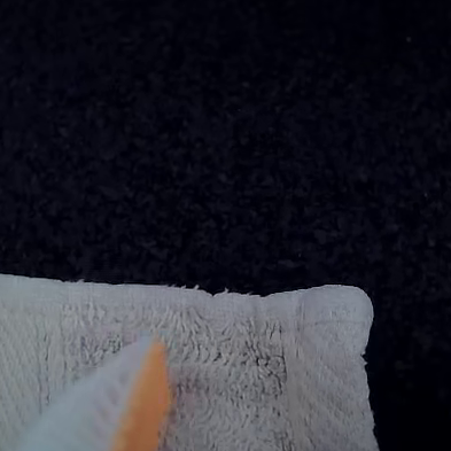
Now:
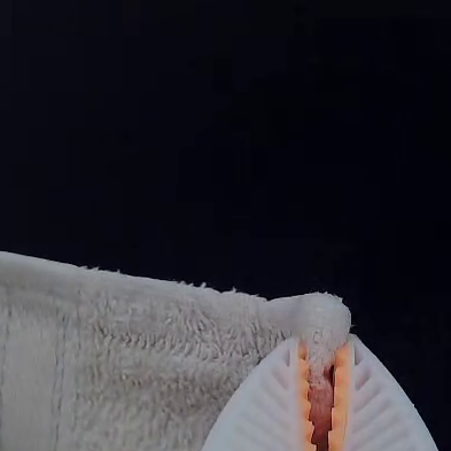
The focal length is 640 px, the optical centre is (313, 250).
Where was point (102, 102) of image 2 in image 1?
out of view
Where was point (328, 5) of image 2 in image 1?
out of view
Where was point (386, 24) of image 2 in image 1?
out of view
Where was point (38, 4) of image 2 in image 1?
out of view
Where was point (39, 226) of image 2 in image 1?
out of view
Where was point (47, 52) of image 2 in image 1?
out of view
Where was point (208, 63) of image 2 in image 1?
out of view
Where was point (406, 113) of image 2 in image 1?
out of view
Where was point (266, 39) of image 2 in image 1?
out of view
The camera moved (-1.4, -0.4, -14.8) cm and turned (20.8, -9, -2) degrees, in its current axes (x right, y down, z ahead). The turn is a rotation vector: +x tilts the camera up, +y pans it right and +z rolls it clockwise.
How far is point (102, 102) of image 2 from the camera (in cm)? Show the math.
Match in image 1: out of view, so can't triangulate
Depth ~ 38.7 cm
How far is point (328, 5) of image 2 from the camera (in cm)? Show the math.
Match in image 1: out of view, so can't triangulate
Depth ~ 45.4 cm
